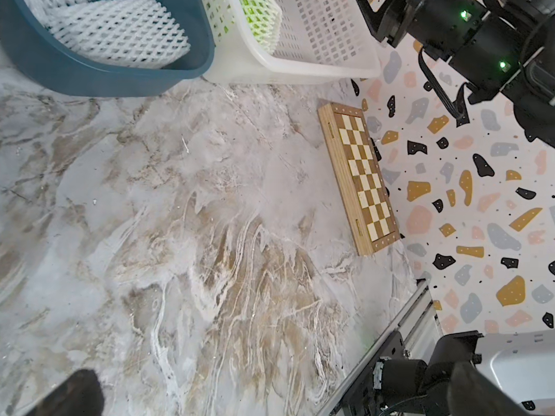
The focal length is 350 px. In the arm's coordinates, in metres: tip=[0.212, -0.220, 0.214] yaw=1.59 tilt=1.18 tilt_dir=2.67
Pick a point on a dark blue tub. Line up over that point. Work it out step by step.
Dark blue tub: at (49, 64)
Spot straight below the gripper: (32, 386)
Gap right in the picture: about -0.055 m (measured in the arm's xy plane; from this camera angle, the point appears right of the landing spot)
Gap up in the picture: about 0.175 m
Picture right, in the arm's axes = (cos(yaw), sin(yaw)) = (cos(1.59), sin(1.59)) = (-0.019, 1.000)
Picture up, in the arm's axes = (-sin(yaw), cos(yaw)) = (-1.000, -0.019)
Move = gap right * picture right + gap up * picture up = -0.055 * (-0.019, 1.000) + 0.175 * (-1.000, -0.019) = (-0.174, -0.058) m
Target = tip + move = (0.212, -0.220) + (-0.174, -0.058) = (0.038, -0.278) m
Length of the move = sqrt((-0.174)^2 + (-0.058)^2) = 0.183 m
Lined up before the move (within 0.02 m)? 0.183 >= 0.02, so no
